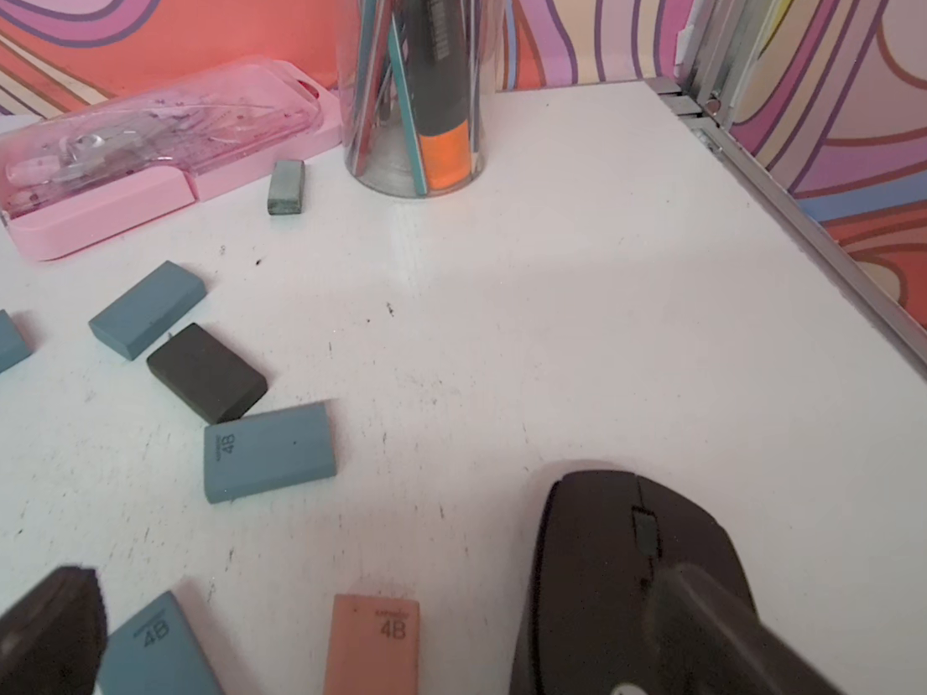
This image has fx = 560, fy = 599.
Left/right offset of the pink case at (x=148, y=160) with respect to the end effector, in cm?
Close to 14.3 centimetres left.

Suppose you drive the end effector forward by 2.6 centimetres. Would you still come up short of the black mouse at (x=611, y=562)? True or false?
true

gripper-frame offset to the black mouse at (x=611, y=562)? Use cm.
It's 5.9 centimetres right, 4.7 centimetres down and 4.5 centimetres forward in the gripper's frame.

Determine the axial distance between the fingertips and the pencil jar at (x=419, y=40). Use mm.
236 millimetres or so.

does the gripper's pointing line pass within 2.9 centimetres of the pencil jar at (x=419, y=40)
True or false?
false

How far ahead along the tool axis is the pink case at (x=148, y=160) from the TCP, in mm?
252 millimetres from the fingertips.

